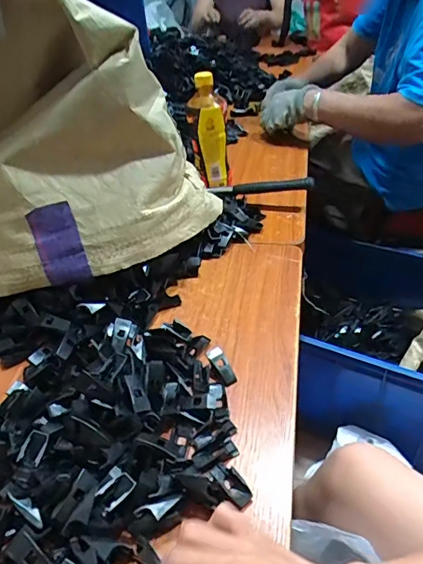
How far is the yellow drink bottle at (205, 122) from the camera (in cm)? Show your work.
Endpoints: (205, 71), (209, 187)
True span ≈ 20.3 cm
Span in pixels = √((209 − 205)² + (187 − 71)²) = 116 px
Focal length ≈ 450 px
Distance from the camera = focal length × true span / span in pixels = 450 × 20.3 / 116 = 78.8 cm
